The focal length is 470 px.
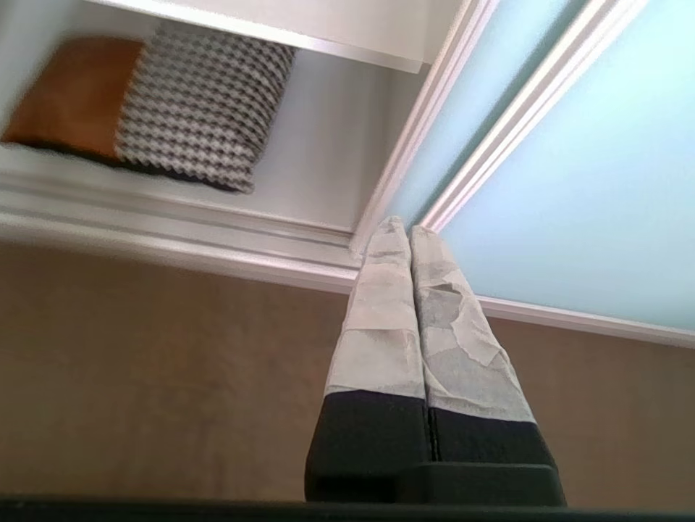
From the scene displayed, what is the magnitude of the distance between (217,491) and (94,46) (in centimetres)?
81.0

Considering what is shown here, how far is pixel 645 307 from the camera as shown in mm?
919

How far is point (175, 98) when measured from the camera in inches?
31.94

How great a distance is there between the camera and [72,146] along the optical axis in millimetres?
814

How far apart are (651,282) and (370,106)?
0.672 m

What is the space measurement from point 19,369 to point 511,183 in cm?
88.0

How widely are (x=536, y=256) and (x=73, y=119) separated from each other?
0.803 metres

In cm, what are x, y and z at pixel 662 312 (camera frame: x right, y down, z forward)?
(65.5, 10.6, 93.6)

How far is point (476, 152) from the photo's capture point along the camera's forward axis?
525mm

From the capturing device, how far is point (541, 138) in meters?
0.475

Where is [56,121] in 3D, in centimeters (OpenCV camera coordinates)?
(-48.9, -23.5, 79.3)

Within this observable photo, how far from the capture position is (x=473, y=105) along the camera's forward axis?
0.486 metres

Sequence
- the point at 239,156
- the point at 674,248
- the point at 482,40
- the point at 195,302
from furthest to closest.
the point at 195,302 → the point at 239,156 → the point at 674,248 → the point at 482,40

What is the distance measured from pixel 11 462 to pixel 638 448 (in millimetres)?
1253

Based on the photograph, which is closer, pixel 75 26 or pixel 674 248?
pixel 674 248

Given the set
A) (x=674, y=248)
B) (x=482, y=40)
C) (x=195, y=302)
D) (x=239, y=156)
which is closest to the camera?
(x=482, y=40)

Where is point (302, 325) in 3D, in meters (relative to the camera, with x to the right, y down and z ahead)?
(-0.092, 0.131, 0.958)

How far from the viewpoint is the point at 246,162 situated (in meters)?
0.801

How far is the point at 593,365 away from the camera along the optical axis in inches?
41.69

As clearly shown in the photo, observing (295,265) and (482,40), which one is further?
(295,265)

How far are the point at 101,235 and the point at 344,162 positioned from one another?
1.625ft

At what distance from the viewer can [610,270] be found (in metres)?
0.767

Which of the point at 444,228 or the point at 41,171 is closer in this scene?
the point at 444,228
